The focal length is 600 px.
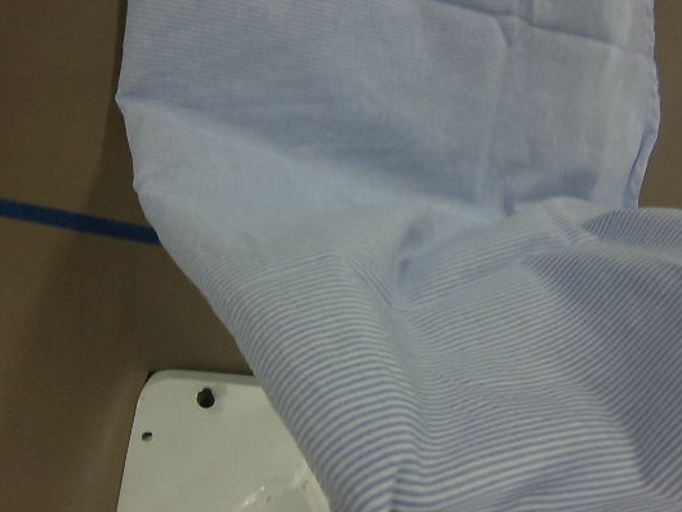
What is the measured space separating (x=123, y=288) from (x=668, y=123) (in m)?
0.403

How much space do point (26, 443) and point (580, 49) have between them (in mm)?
428

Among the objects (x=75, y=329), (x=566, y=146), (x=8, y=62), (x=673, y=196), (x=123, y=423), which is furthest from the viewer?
(x=673, y=196)

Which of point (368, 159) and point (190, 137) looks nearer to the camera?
point (190, 137)

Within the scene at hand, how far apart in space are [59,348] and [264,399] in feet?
0.421

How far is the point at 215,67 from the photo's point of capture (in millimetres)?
334

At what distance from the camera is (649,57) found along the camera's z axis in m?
0.420

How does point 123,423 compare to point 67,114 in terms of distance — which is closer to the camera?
point 67,114

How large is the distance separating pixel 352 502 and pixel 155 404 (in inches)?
8.88

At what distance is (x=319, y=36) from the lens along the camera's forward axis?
0.350 meters

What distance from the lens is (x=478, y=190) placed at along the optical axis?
0.396 metres

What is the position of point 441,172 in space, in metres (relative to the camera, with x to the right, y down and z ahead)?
(0.064, -0.054, 0.384)

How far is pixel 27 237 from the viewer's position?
330 millimetres

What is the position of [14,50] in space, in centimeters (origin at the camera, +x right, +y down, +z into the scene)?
(-16.9, -10.6, 30.5)

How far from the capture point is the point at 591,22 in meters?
0.393

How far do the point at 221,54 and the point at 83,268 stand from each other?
146mm

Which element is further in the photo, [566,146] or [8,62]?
[566,146]

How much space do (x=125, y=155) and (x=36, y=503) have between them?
223 mm

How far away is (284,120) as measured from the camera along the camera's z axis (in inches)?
13.65

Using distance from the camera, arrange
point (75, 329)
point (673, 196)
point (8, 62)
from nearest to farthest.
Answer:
1. point (8, 62)
2. point (75, 329)
3. point (673, 196)

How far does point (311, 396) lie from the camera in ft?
0.640

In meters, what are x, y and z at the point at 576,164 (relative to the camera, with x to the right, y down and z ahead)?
(0.163, -0.064, 0.416)

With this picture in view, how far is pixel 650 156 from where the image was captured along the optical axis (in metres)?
0.451
